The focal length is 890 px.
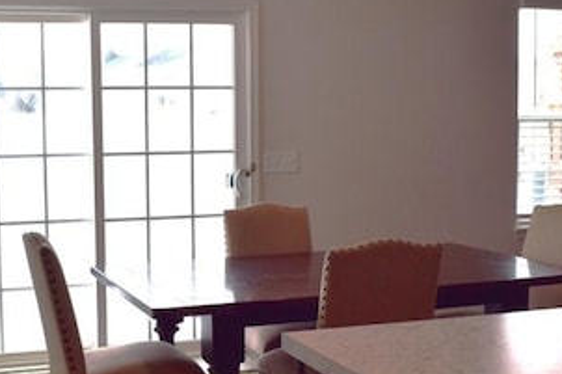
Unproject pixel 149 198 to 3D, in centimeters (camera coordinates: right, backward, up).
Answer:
(-73, -488, -6)

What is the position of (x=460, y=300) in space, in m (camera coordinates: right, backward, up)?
(0.65, -3.38, -0.42)

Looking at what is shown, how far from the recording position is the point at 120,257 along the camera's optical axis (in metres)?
4.84

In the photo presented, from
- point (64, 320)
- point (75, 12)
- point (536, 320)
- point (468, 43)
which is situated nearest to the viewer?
point (536, 320)

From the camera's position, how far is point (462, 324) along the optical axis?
1.94 m

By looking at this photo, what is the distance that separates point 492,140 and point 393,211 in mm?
807

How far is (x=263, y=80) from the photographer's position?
501cm

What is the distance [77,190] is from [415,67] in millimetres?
2155

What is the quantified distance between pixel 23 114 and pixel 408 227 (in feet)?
7.86

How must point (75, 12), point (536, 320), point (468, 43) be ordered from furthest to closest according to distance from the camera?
point (468, 43), point (75, 12), point (536, 320)

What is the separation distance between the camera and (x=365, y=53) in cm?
528

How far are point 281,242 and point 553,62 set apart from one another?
273cm

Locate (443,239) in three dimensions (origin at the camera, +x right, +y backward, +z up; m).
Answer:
(0.98, -5.60, -0.32)

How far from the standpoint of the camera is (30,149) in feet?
15.1

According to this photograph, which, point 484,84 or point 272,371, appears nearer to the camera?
point 272,371

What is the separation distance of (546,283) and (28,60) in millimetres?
2760

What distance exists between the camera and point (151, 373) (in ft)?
10.1

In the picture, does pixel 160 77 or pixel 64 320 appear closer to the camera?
pixel 64 320

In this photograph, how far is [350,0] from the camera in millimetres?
5212

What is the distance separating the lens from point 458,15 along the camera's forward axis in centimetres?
552

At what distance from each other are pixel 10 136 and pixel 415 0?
8.22 ft

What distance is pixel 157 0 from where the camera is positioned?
472cm

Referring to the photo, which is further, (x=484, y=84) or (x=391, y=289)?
(x=484, y=84)
